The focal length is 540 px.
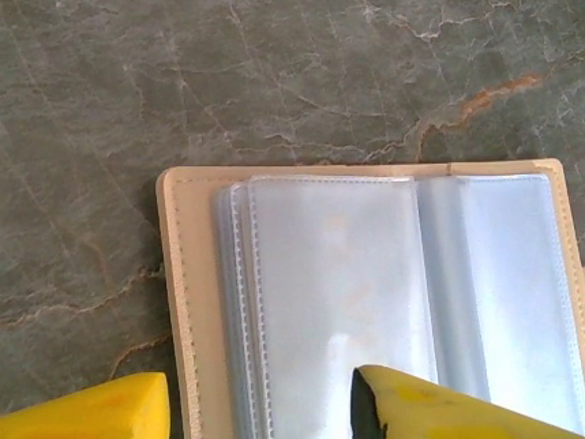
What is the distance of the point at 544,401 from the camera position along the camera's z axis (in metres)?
0.182

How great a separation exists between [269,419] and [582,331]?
0.440ft

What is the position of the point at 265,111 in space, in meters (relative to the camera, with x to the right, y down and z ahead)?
(-0.008, -0.030, 0.146)

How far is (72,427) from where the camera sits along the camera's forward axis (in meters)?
0.070

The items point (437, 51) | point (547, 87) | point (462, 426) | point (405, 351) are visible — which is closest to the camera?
point (462, 426)

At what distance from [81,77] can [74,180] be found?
0.97 inches

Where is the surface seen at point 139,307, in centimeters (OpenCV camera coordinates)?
(-3.5, 2.0, 12.0)

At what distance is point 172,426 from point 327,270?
0.169 feet

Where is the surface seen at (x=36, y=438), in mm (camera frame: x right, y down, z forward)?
(-35, 30, 71)

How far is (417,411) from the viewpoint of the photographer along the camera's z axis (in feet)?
0.246

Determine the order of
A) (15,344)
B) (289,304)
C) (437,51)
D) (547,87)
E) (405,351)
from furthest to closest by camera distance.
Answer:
(547,87)
(437,51)
(405,351)
(289,304)
(15,344)

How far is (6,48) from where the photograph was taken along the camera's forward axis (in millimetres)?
111

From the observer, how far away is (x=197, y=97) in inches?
5.31

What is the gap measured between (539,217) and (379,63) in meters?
0.079

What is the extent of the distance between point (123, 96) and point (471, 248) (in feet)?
0.369

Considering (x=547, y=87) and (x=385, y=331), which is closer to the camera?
(x=385, y=331)

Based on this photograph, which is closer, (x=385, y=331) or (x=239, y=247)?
(x=239, y=247)

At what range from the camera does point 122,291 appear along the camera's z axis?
0.119m

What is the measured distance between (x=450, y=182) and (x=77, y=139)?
0.110 m

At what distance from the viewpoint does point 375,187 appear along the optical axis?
14.7cm

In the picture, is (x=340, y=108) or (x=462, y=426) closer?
(x=462, y=426)

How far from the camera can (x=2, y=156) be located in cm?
10.8

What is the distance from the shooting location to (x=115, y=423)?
0.071 meters
